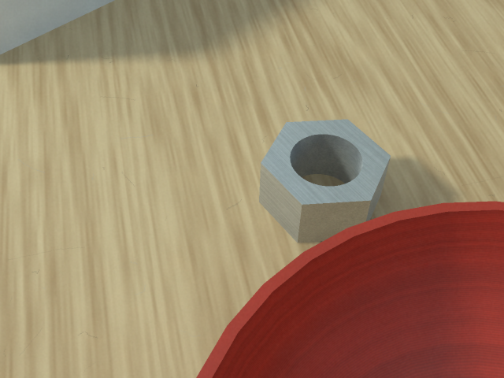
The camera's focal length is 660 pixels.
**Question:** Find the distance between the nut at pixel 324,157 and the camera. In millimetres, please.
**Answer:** ~239 mm.

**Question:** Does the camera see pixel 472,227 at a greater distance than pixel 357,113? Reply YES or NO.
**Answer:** NO.

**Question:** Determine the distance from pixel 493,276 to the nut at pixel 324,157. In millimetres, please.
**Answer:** ~78 mm.

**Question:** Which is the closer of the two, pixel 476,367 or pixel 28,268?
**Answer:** Pixel 476,367.

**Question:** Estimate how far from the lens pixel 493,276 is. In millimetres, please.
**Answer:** ~182 mm.

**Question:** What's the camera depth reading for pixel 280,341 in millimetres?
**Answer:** ~162 mm.

